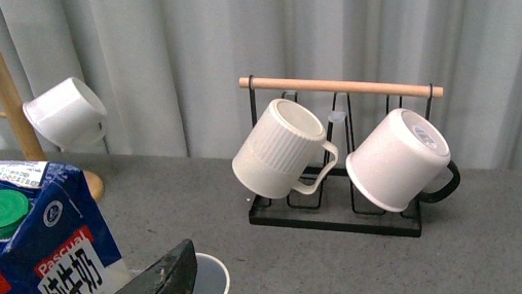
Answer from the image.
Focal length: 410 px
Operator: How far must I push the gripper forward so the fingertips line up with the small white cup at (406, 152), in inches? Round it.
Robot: Around 12 inches to go.
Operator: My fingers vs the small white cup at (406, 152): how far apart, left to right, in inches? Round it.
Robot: It's 3 inches right.
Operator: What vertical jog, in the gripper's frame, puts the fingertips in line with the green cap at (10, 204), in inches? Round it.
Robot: Move 2 inches down.
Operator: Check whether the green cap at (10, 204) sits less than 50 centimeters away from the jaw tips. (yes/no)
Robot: Yes.
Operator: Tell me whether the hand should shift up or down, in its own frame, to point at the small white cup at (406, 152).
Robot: It's down in the gripper's frame.
